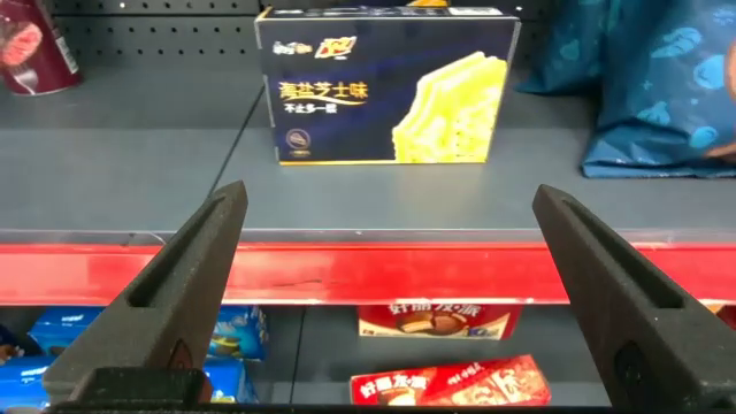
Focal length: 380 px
[INFO] closest to lens, pixel x=707, y=159 or pixel x=153, y=288: pixel x=153, y=288
[INFO] dark blue box in frame: true
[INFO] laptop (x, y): no laptop in view
